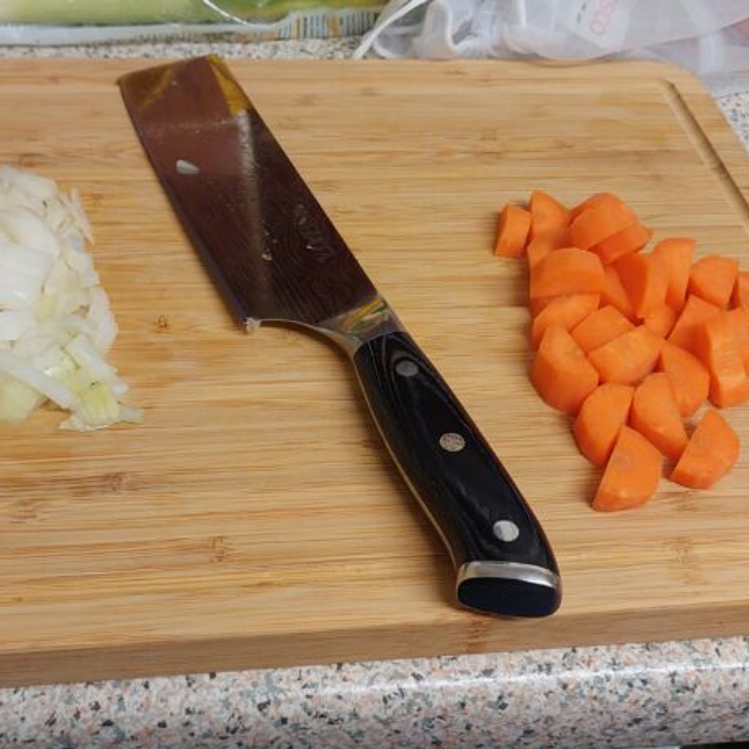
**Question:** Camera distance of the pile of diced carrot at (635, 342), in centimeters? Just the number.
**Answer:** 50

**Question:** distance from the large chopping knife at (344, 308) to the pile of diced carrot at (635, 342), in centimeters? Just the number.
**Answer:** 11

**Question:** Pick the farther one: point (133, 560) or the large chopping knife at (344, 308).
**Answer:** large chopping knife at (344, 308)

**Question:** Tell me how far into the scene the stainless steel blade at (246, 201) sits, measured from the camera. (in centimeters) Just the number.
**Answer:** 58

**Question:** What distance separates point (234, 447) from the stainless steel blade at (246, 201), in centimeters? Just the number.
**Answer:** 13

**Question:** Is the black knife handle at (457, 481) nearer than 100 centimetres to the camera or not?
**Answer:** yes

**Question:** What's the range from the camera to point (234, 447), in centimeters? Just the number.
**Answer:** 49

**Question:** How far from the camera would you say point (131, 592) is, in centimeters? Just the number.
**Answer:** 45

